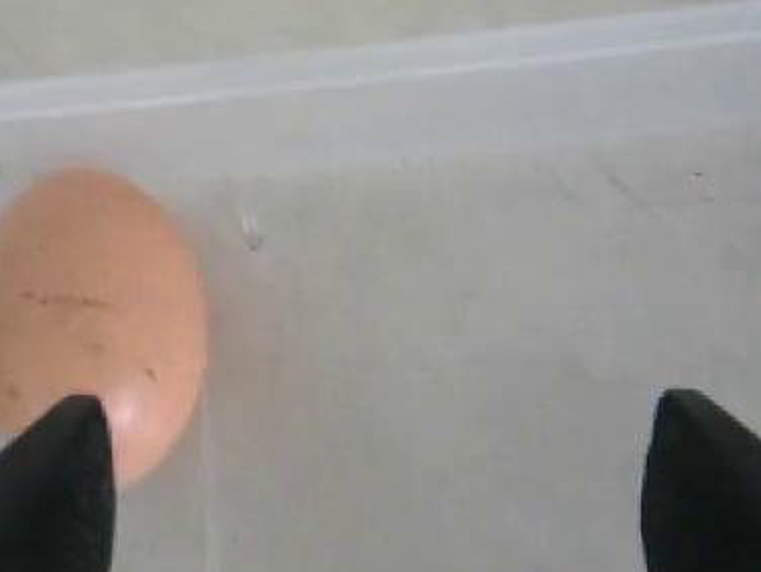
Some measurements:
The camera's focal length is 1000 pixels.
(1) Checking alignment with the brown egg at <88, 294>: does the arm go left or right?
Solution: left
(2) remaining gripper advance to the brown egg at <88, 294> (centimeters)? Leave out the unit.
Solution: 5.3
